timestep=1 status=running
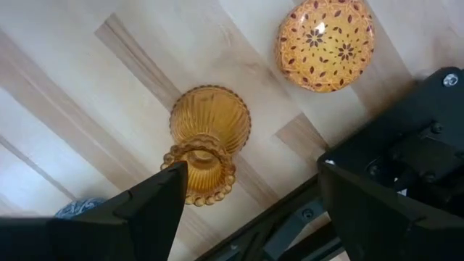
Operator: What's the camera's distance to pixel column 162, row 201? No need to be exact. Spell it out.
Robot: Seventy-eight millimetres.
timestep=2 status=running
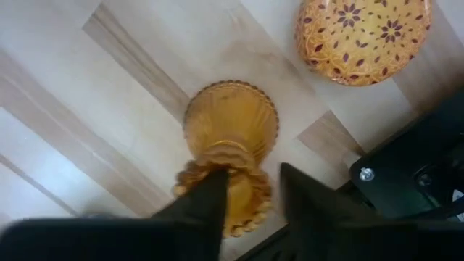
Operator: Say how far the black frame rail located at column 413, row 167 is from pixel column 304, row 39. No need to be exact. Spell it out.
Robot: One hundred fourteen millimetres.
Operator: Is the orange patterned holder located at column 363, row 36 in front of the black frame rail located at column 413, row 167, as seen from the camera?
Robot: Yes.
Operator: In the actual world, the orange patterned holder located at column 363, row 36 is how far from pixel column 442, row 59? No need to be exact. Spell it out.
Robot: Eighty-eight millimetres.
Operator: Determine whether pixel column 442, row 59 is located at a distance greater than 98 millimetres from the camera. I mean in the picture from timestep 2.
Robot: Yes.
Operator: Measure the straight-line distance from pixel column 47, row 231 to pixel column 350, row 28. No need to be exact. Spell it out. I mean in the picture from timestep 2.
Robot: One hundred thirty-five millimetres.
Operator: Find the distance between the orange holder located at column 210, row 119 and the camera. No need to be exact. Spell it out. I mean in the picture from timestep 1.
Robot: One hundred sixty-three millimetres.
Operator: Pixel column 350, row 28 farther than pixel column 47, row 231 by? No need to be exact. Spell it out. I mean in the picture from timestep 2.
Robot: Eighty-one millimetres.
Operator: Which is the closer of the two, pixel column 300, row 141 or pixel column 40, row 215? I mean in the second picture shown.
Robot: Pixel column 300, row 141.
